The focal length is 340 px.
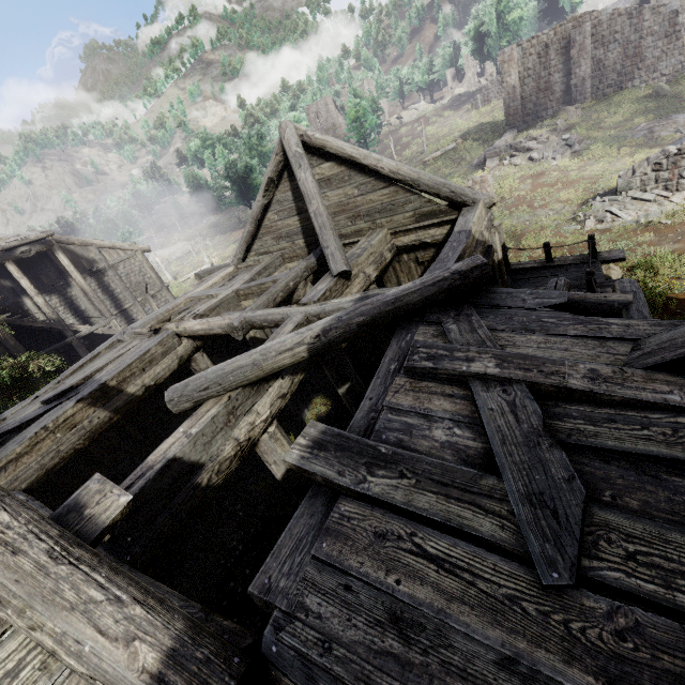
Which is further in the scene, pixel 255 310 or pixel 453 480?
pixel 255 310

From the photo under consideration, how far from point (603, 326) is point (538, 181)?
2091 cm

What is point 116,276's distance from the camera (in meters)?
23.4

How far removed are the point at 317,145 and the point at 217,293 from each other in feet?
16.4

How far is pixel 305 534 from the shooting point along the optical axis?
261cm

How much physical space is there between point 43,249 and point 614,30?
4126 cm

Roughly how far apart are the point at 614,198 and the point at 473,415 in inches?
696

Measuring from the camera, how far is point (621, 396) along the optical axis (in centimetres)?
288

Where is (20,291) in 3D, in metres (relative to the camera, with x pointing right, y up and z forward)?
(-18.34, 2.90, 19.53)

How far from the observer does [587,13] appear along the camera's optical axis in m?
25.5

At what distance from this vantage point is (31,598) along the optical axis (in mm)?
1934

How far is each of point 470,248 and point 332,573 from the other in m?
6.35

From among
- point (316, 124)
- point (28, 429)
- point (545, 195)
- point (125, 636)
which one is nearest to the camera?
point (125, 636)

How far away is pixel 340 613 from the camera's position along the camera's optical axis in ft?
6.97

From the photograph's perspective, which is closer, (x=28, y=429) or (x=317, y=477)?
(x=317, y=477)

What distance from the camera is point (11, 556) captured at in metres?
2.04

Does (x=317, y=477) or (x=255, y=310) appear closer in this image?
(x=317, y=477)

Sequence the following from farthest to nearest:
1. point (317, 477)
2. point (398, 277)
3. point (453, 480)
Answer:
point (398, 277) → point (317, 477) → point (453, 480)

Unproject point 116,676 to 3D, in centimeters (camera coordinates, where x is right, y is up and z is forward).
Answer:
(-120, -177, 181)

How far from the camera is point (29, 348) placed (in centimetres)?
1986

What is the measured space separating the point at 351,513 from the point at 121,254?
27.4 meters

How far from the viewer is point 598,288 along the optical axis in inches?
347

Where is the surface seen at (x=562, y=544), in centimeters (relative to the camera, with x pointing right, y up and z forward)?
(136, -125, 212)
